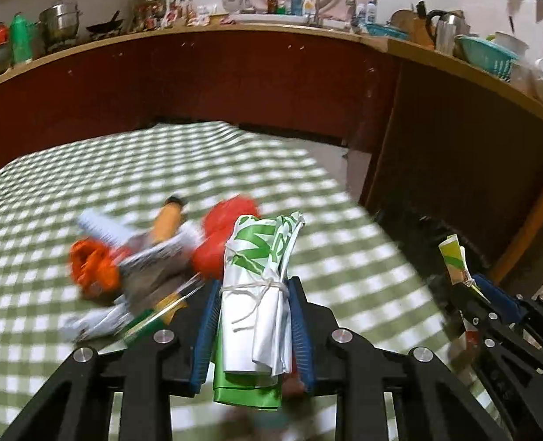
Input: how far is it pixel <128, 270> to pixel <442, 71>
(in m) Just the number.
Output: 0.643
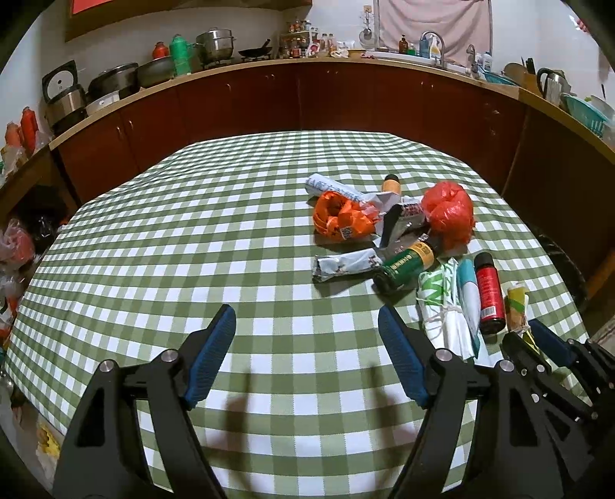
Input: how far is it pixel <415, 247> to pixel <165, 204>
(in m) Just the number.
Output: 0.319
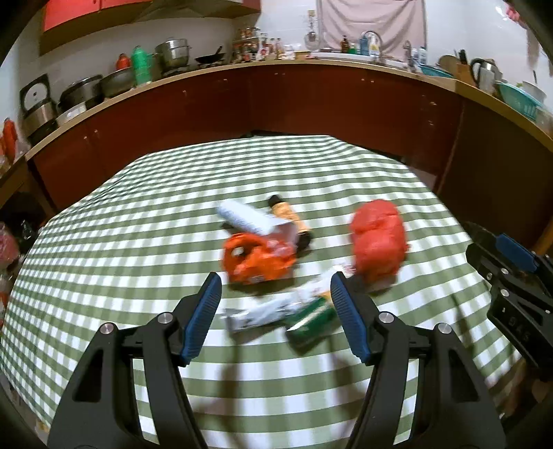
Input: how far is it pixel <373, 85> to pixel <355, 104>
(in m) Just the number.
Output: 0.219
